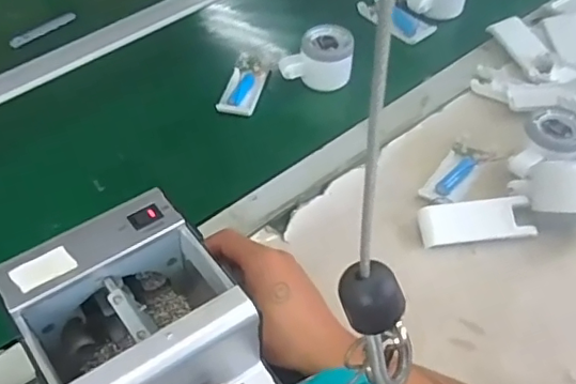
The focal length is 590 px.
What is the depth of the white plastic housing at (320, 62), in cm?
68.2
